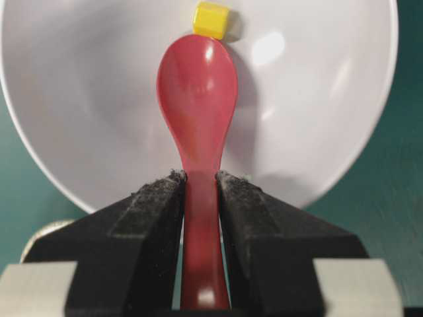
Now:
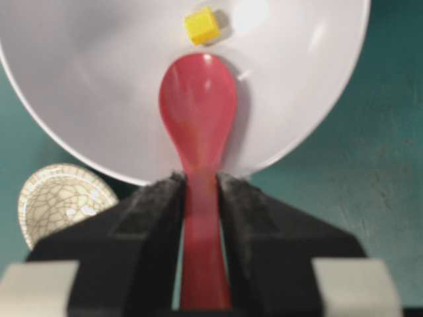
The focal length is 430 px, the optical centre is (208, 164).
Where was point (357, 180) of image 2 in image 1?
[392, 236]
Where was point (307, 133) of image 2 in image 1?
[339, 173]
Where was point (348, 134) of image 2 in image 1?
[379, 184]
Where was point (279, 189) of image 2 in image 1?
hidden
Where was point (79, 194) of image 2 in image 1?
hidden
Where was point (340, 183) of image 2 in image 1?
[373, 240]
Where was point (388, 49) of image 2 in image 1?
[415, 94]
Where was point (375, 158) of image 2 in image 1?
[410, 210]
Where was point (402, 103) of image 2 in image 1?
out of view
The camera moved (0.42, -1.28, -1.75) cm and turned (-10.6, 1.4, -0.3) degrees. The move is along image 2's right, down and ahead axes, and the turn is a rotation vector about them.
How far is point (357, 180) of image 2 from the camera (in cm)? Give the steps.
Match in image 1: (392, 236)
Lens distortion: small
Corrected for the turn = (392, 236) rotated by (10.6, -1.4, 0.3) degrees = (377, 156)
Disparity in y = 156 − 180 = -24 px
Pixels from centre = 156 − 164 = -8 px
Depth = (focal length × move down − pixels from centre × move ahead) ÷ disparity = (430 × (-1.28) − (-8) × (-1.75)) ÷ (-24) = (-550.4 − 14) ÷ (-24) = -564.4 ÷ (-24) = 23.5 cm
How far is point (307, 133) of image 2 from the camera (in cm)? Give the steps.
Match in image 1: (339, 173)
Lens distortion: small
Corrected for the turn = (339, 173) rotated by (10.6, -1.4, 0.3) degrees = (329, 94)
Disparity in y = 94 − 133 = -39 px
Pixels from centre = 94 − 164 = -70 px
Depth = (focal length × move down − pixels from centre × move ahead) ÷ disparity = (430 × (-1.28) − (-70) × (-1.75)) ÷ (-39) = (-550.4 − 122.5) ÷ (-39) = -672.9 ÷ (-39) = 17.3 cm
